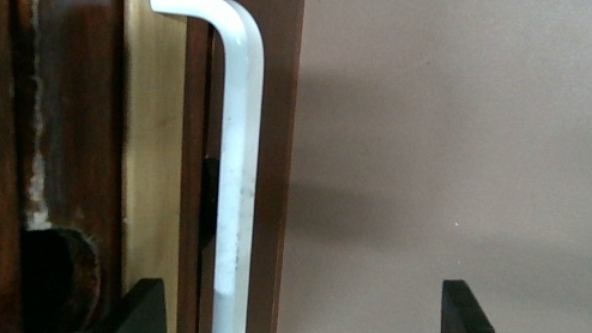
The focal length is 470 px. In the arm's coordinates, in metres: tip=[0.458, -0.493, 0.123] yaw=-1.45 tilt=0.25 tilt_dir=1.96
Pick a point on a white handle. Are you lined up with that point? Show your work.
White handle: at (230, 18)
Spot straight below the gripper: (367, 199)
Offset right in the image ≈ -0.010 m
Offset up in the image ≈ 0.098 m
Image right, in the arm's axes = (cos(yaw), sin(yaw)) = (cos(-1.45), sin(-1.45)) = (0.121, -0.993)
Image up, in the arm's axes = (-sin(yaw), cos(yaw)) = (0.993, 0.121)
Move = offset right * image right + offset up * image up = -0.010 * (0.121, -0.993) + 0.098 * (0.993, 0.121) = (0.096, 0.022) m
Target = tip + move = (0.458, -0.493) + (0.096, 0.022) = (0.554, -0.471) m
Length of the move = sqrt(0.096^2 + 0.022^2) = 0.098 m
Lined up (within 0.02 m)? 0.098 >= 0.02, so no
